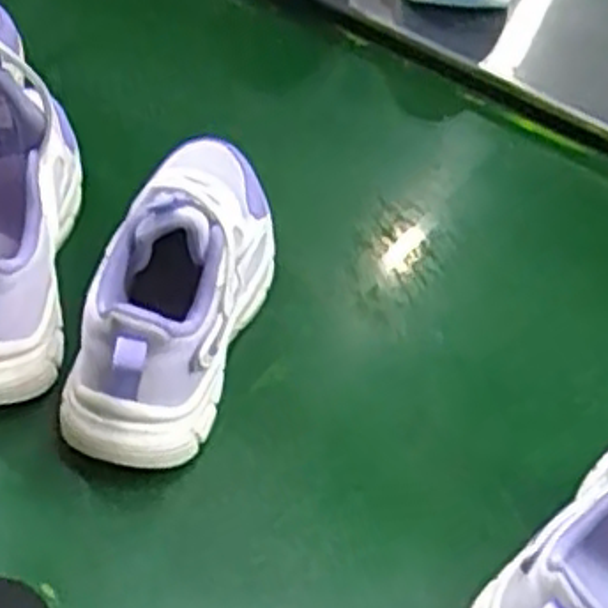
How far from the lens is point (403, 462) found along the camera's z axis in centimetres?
60.1

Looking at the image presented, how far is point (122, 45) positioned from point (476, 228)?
35.4 centimetres

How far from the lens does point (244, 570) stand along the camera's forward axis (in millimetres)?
531

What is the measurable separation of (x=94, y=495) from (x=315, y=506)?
0.121m

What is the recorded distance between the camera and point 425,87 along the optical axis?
848 millimetres

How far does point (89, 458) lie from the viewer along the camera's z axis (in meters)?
0.550

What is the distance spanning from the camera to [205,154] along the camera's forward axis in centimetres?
65.0

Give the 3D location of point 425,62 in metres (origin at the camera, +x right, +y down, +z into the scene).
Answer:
(0.102, -0.203, 0.841)

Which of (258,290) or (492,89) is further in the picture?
(492,89)

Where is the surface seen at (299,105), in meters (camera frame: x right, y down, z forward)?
(-0.004, -0.179, 0.899)

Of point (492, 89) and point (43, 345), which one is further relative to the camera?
point (492, 89)

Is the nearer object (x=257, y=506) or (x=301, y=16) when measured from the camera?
(x=257, y=506)

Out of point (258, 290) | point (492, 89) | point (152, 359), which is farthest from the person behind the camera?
point (492, 89)

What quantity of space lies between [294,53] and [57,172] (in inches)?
13.67

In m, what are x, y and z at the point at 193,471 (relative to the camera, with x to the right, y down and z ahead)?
(-0.062, 0.093, 0.567)

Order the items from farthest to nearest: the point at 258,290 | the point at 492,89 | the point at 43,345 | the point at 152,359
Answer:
the point at 492,89, the point at 258,290, the point at 43,345, the point at 152,359

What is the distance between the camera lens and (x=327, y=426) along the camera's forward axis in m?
0.602

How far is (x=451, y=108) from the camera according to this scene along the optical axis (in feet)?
2.763

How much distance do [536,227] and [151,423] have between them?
0.423 m

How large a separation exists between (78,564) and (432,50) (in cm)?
51.5

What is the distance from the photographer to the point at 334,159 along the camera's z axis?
2.939ft

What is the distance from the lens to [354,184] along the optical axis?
2.899ft

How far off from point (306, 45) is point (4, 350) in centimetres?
45.9
